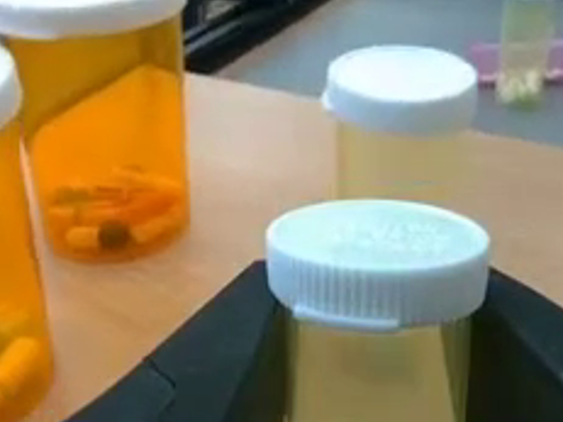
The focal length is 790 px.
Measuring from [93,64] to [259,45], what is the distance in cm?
28.4

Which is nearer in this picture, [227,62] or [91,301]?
[91,301]

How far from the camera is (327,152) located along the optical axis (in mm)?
247

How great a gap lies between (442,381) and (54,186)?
0.13 metres

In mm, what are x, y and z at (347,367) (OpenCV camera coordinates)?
(7, 16, 84)

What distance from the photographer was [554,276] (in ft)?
0.63

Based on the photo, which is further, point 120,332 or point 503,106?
point 503,106

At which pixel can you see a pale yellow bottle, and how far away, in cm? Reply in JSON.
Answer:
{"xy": [371, 376], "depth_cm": 8.3}

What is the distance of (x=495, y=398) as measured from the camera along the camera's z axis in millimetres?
88

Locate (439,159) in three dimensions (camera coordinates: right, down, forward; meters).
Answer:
(0.029, -0.009, 0.142)

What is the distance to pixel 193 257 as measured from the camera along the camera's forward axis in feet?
0.67

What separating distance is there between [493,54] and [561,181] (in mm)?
186

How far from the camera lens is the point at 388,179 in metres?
0.14

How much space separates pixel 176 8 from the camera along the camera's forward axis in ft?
0.59

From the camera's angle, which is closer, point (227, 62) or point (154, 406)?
point (154, 406)

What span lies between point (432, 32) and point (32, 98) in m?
0.33

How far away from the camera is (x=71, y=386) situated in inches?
6.56

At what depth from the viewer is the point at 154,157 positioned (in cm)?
19.4
